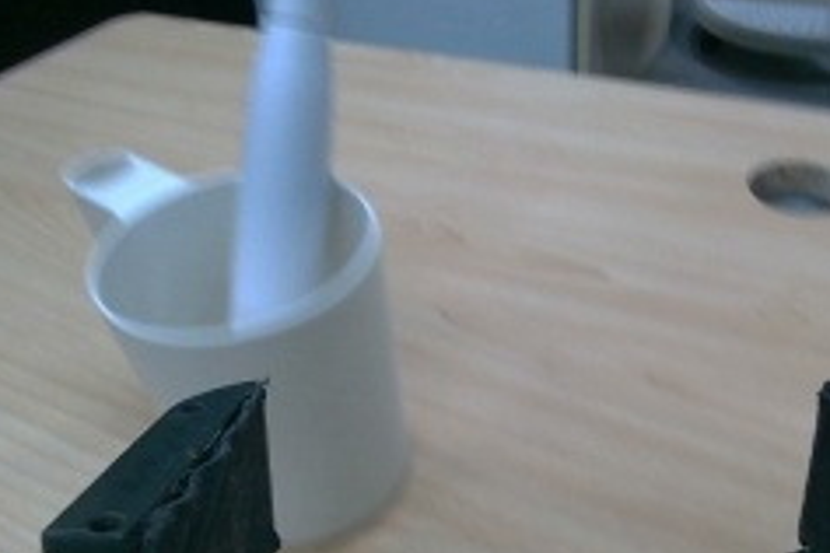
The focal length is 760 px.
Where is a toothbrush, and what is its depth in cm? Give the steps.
Location: (281, 152)
Edge pixels: (246, 137), (327, 144)
Span in pixels = sqrt((327 - 246)^2 + (144 - 137)^2) = 81 px
True span ≈ 2.3 cm
Distance from the camera = focal length * true span / span in pixels = 760 * 2.3 / 81 = 21.6 cm
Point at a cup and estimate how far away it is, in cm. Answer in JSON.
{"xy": [309, 362], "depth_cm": 20.6}
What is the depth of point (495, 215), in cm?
37.3
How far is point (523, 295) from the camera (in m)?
0.328
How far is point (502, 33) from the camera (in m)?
1.467
